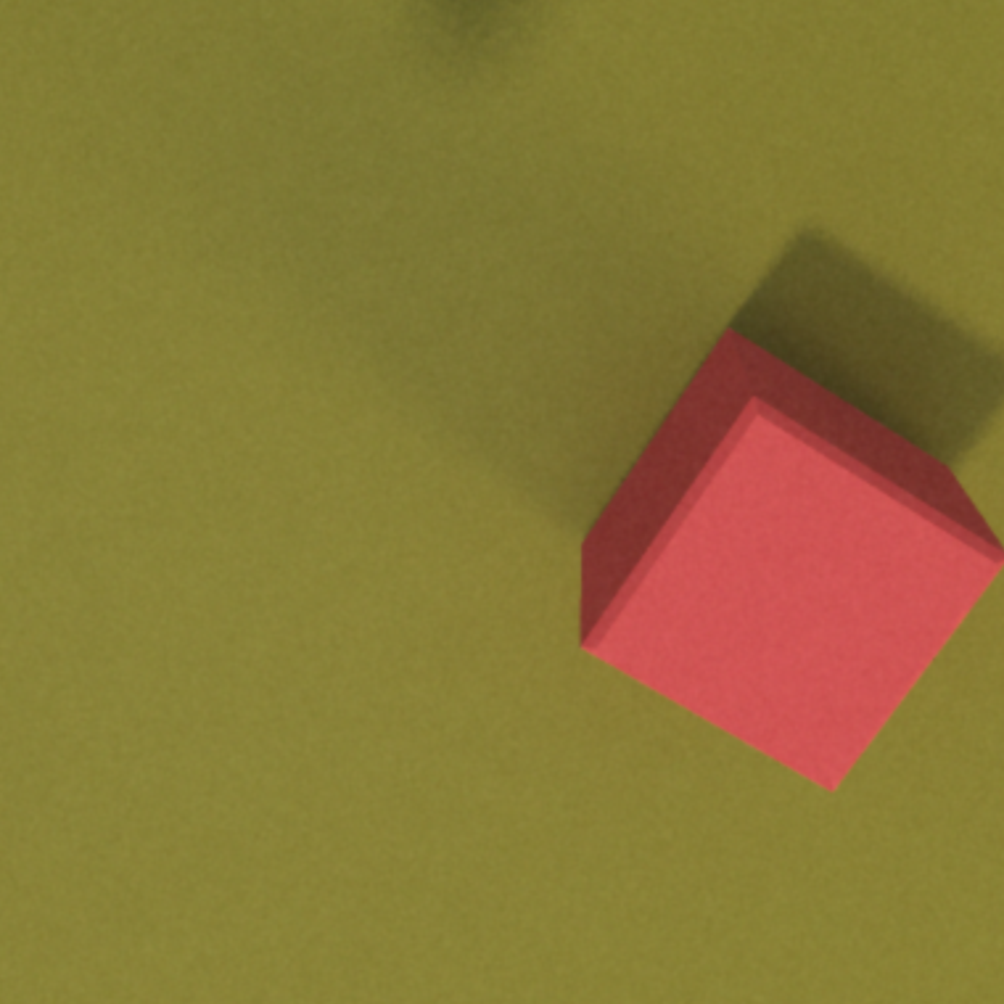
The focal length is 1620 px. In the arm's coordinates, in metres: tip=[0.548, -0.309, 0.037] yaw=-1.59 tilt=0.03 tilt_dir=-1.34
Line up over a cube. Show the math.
Cube: at (783, 564)
Spot straight below the gripper: (607, 370)
Gap right in the image ≈ 0.019 m
Gap up in the image ≈ -0.014 m
Image right, in the arm's axes = (cos(yaw), sin(yaw)) = (cos(-1.59), sin(-1.59)) = (-0.019, -1.000)
Image up, in the arm's axes = (-sin(yaw), cos(yaw)) = (1.000, -0.019)
Move = gap right · image right + gap up · image up = 0.019 · (-0.019, -1.000) + (-0.014) · (1.000, -0.019) = (-0.014, -0.019) m
New position = tip + move = (0.548, -0.309) + (-0.014, -0.019) = (0.534, -0.328) m
Distance to move = √((-0.014)² + (-0.019)²) = 0.024 m
Lined up before moving (within 0.02 m)? 0.024 ≥ 0.02, so no
